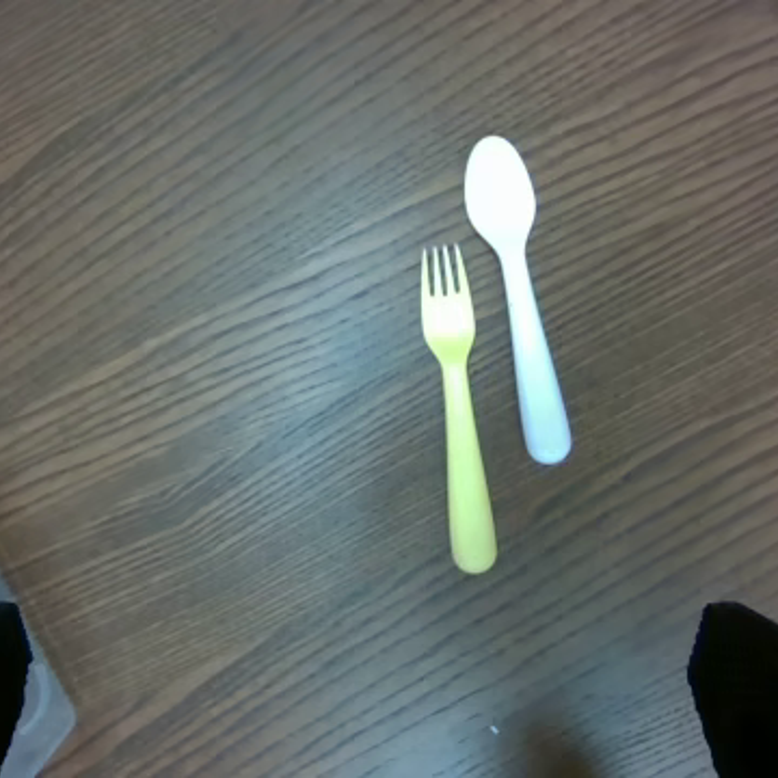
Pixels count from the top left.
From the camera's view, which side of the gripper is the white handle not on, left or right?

left

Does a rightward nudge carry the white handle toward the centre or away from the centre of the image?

away from the centre

